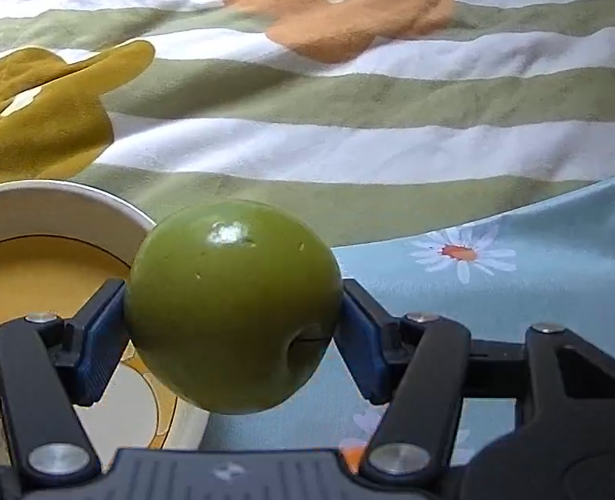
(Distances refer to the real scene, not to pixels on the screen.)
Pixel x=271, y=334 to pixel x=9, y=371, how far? Around 0.054 metres.
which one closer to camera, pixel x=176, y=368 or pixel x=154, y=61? The closer one is pixel x=176, y=368.
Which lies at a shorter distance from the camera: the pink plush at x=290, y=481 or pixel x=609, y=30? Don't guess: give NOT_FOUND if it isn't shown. NOT_FOUND
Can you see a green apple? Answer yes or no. yes
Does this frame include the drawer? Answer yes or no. no
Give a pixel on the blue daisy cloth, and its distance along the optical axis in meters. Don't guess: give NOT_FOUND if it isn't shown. x=571, y=267, 0.308 metres
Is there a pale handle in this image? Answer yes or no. no
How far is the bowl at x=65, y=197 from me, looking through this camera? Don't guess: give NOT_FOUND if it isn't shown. Roughly 0.279 metres.
